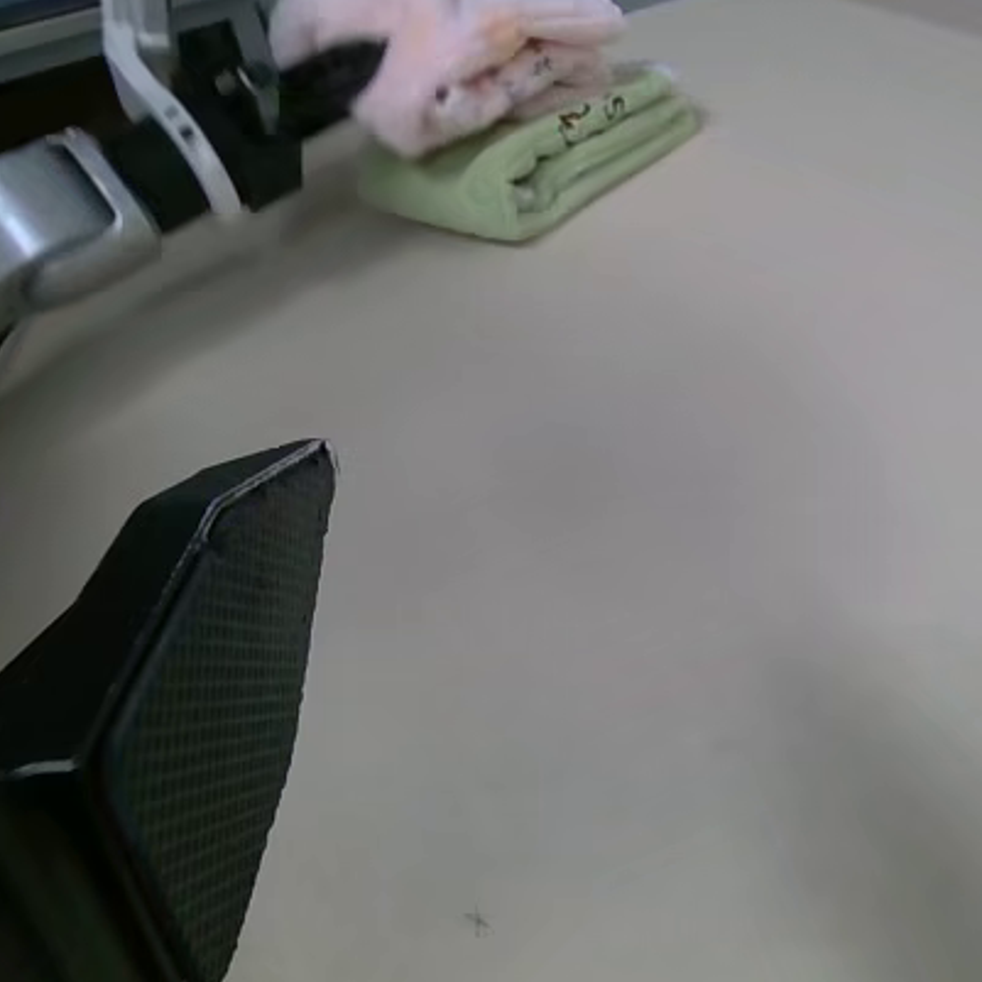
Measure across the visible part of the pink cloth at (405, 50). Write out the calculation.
Physical span ≈ 16.5 cm
Endpoints: (270, 31), (605, 79)
Span in pixels = √((605 - 270)² + (79 - 31)²) = 338 px
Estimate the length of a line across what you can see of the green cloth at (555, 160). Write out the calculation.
Physical span ≈ 17.8 cm
Endpoints: (392, 212), (698, 116)
Span in pixels = √((698 - 392)² + (212 - 116)²) = 321 px
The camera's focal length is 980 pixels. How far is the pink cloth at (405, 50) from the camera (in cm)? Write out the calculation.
Distance = focal length × physical span / span in pixels = 980 × 16.5 / 338 = 47.8 cm
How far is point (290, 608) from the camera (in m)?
0.085
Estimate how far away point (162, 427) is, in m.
0.393
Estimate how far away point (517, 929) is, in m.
0.204
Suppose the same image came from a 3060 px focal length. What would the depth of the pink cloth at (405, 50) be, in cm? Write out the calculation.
Distance = focal length × physical span / span in pixels = 3060 × 16.5 / 338 = 149.4 cm
